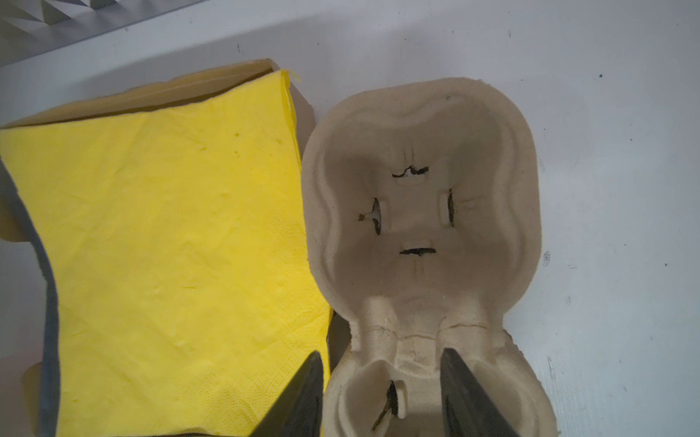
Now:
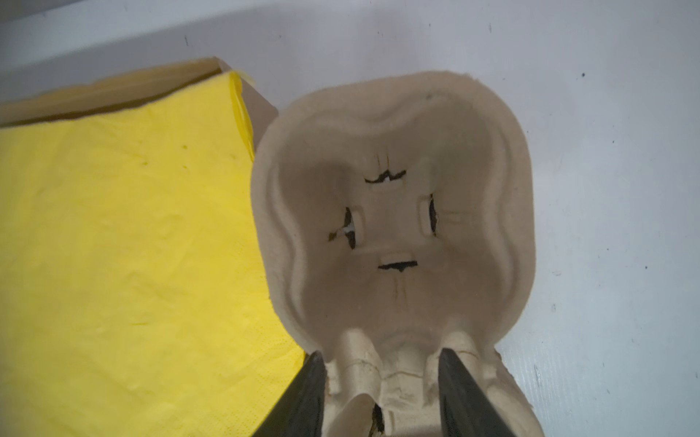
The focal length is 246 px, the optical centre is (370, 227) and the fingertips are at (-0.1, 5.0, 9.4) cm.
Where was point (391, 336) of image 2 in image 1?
[409, 301]
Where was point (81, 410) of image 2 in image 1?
[136, 361]
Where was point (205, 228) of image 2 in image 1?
[249, 206]
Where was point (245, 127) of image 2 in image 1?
[291, 116]
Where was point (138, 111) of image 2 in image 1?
[202, 105]
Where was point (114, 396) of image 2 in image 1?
[164, 350]
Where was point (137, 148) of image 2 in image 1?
[198, 136]
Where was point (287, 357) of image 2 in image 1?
[314, 324]
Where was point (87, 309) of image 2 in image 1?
[148, 272]
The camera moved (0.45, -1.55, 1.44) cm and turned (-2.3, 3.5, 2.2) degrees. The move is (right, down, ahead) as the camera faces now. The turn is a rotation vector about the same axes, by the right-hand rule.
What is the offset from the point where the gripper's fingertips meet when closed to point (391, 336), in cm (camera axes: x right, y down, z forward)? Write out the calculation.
Same point in image 1: (409, 301)
Lens distortion: small
Corrected for the turn = (409, 301) rotated by (2.3, -3.5, -2.2) degrees = (396, 289)
Shift in y = 289 - 336 = -47 px
Pixels from centre = 289 - 227 = 62 px
Depth = (focal length × move down - pixels from centre × move ahead) / shift = (246 × (-1.55) - 62 × 1.44) / (-47) = (-381.3 - 89.28) / (-47) = -470.58 / (-47) = 10.0 cm
Right of the camera ≈ 0.8 cm
Down from the camera ≈ 4.2 cm
Offset = (right, down, depth) - fingertips = (0.8, 4.2, 10.0) - (-0.1, 5.0, 9.4) = (0.9, -0.8, 0.6) cm
Between the fingers? maybe
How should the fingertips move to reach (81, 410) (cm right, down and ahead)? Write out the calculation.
Same point in image 1: (136, 361)
Lens distortion: small, but non-square pixels can throw off triangulation
Depth by eye ≈ 14.0 cm
Right of the camera ≈ -16.6 cm
Down from the camera ≈ 9.7 cm
Offset = (right, down, depth) - fingertips = (-16.6, 9.7, 14.0) - (-0.1, 5.0, 9.4) = (-16.5, 4.7, 4.6) cm
Between the fingers? no
